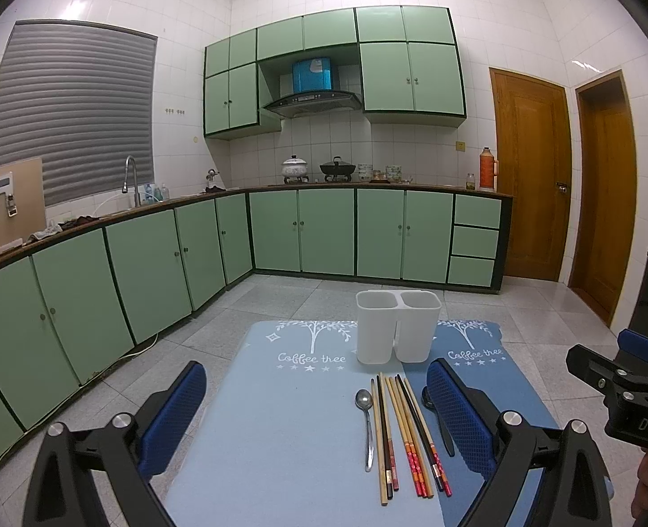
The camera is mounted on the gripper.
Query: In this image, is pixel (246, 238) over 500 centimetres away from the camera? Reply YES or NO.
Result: NO.
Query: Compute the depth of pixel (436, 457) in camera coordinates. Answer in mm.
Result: 273 millimetres.
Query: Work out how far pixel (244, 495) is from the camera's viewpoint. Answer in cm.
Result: 23.3 centimetres.
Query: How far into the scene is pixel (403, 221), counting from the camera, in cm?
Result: 195.5 centimetres.
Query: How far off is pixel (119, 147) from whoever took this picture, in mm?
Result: 1464 millimetres.
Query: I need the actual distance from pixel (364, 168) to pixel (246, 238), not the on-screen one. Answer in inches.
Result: 45.7 inches.
